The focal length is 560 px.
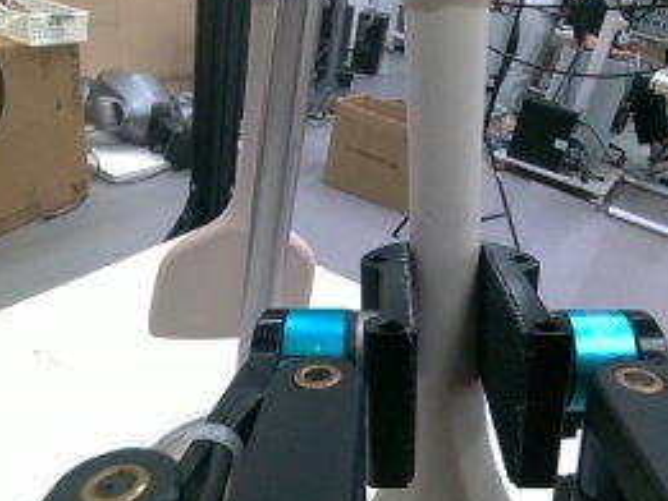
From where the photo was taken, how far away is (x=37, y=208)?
1821mm

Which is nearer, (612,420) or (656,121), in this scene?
(612,420)

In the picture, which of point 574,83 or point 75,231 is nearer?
point 75,231

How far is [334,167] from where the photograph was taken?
7.768 ft

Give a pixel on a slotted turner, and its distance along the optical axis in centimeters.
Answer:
[444, 154], 8.9 centimeters

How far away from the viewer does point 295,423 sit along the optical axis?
6.2 centimetres

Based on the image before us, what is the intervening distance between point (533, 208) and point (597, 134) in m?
0.810

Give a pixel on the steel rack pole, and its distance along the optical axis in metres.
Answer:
(285, 141), 0.230 metres

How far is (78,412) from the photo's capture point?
389 millimetres

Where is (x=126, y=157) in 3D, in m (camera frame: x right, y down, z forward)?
(-0.799, -0.362, 2.270)

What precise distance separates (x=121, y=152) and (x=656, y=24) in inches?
110.32

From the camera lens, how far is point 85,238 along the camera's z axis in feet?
5.934

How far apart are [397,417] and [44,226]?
1982 mm

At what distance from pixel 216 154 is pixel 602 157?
2528 millimetres

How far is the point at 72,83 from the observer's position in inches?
70.61

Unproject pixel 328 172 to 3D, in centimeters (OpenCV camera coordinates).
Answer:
(-1.4, -33.2, 240.7)

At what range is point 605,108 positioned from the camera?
3.060 m

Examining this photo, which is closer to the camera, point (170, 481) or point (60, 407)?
point (170, 481)

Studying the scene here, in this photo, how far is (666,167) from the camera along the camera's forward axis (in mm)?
3255
